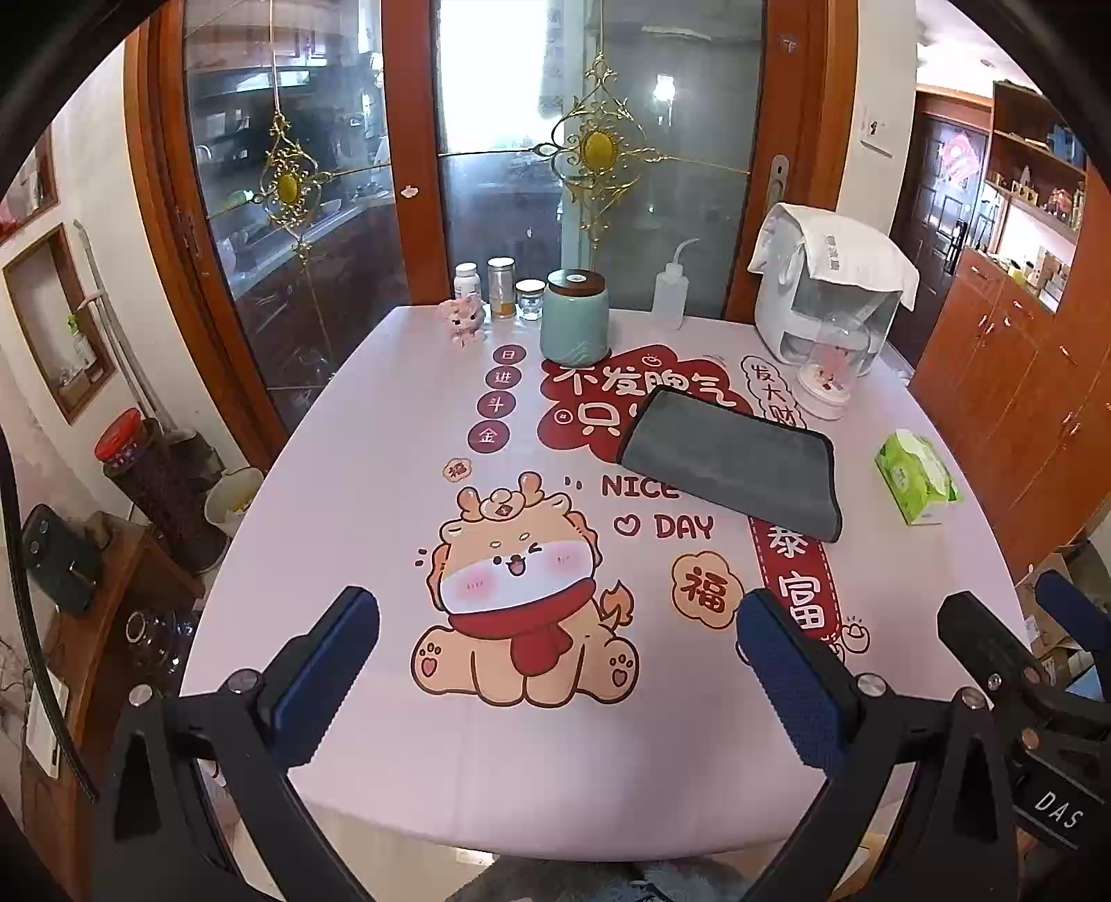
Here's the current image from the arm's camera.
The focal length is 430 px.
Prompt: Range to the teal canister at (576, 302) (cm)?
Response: About 59.5 cm from the camera.

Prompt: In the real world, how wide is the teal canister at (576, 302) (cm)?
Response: Somewhere near 10.2 cm.

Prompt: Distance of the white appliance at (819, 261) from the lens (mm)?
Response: Depth: 530 mm.

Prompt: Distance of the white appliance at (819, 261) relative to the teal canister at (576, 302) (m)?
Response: ~0.411 m

